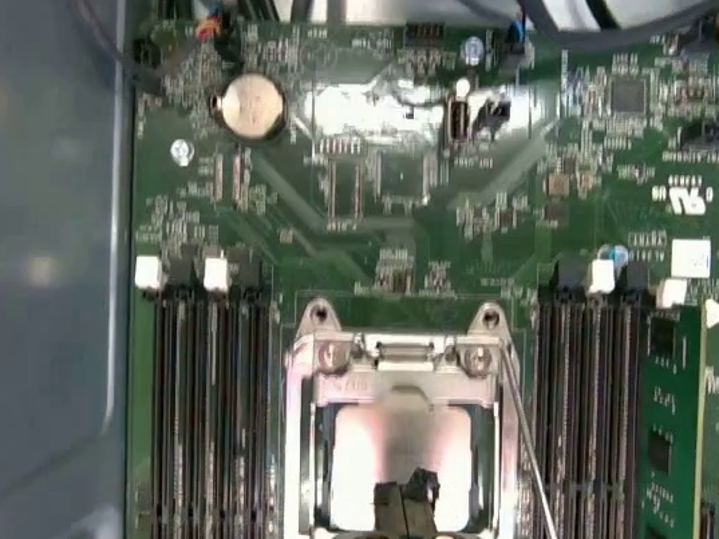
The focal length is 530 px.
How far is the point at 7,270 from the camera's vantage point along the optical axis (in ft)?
0.398

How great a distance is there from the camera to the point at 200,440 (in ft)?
0.565

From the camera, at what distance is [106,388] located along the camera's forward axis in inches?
6.52

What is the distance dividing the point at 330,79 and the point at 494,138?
5.8cm

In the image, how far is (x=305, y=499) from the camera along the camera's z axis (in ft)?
0.556

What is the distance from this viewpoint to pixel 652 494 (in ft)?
0.517

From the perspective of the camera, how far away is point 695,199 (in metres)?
0.173

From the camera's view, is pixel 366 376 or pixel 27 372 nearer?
pixel 27 372

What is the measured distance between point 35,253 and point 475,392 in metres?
0.130

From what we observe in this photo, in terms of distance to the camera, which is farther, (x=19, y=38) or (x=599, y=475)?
(x=599, y=475)

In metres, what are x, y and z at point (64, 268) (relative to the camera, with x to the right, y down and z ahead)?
(-0.080, 0.000, 0.144)

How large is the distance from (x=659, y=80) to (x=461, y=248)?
3.40 inches

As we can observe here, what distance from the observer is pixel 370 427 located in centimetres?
16.6

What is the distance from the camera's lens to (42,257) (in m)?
0.134

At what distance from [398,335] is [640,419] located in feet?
0.269

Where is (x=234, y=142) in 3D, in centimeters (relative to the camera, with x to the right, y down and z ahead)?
(-4.1, -4.2, 17.6)

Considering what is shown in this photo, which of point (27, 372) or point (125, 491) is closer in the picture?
point (27, 372)

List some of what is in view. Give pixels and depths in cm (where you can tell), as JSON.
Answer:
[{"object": "cpu", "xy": [392, 436], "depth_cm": 16.5}, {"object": "thin wire lever", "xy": [528, 439]}, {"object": "green motherboard", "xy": [384, 185], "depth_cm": 17.5}]
